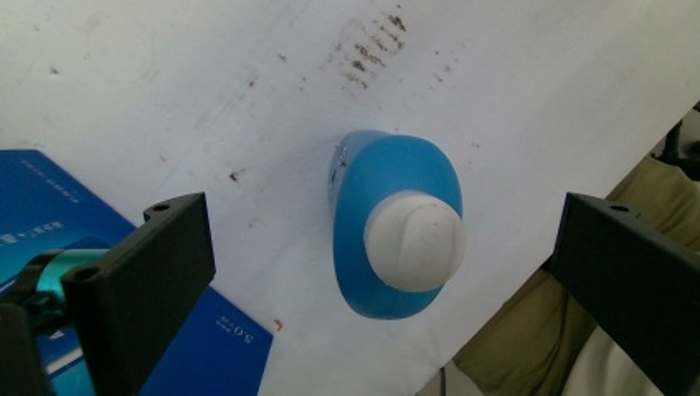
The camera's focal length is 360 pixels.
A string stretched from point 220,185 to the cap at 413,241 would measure 0.23 m.
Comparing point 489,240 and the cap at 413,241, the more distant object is point 489,240.
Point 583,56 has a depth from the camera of 0.29 m.
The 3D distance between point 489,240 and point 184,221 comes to 0.28 m.
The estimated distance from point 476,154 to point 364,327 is 0.18 m.
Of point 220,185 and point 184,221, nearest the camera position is point 184,221.
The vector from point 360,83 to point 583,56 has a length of 0.19 m.
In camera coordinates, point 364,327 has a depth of 0.32 m.
